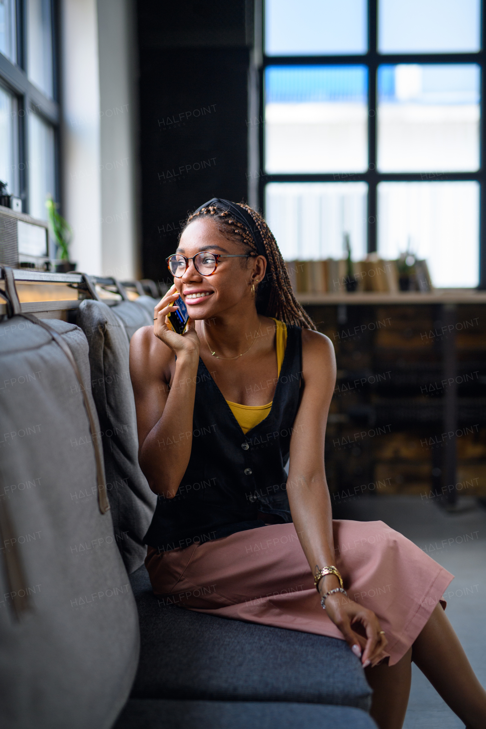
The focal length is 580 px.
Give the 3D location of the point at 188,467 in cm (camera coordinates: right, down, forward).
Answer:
(-12, 23, 129)

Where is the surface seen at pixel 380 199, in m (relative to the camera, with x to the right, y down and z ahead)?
(0.92, -1.11, 3.91)

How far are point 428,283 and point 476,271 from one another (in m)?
0.68

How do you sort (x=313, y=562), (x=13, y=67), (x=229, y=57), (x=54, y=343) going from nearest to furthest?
(x=54, y=343)
(x=313, y=562)
(x=13, y=67)
(x=229, y=57)

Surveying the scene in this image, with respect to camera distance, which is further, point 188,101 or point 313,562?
point 188,101

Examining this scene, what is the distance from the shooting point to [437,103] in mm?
3852

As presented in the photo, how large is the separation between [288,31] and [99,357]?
343 centimetres

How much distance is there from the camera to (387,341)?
11.6ft

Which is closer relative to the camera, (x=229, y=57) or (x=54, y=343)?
(x=54, y=343)

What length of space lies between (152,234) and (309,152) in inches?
49.8

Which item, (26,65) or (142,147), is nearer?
(26,65)

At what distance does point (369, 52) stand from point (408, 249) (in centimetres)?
135

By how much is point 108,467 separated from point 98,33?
7.75 feet

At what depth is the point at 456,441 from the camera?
3408mm

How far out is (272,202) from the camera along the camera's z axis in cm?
393

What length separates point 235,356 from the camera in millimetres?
1410

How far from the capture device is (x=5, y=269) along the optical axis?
3.14 ft

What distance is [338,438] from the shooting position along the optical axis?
11.8 ft

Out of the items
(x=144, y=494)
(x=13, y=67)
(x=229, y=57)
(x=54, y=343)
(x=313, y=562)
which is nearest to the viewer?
(x=54, y=343)

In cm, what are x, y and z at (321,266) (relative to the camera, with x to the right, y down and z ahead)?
(47, -58, 346)

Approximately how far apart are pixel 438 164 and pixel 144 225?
2.01 m

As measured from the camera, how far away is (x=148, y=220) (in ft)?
11.2

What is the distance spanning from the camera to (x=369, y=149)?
385cm
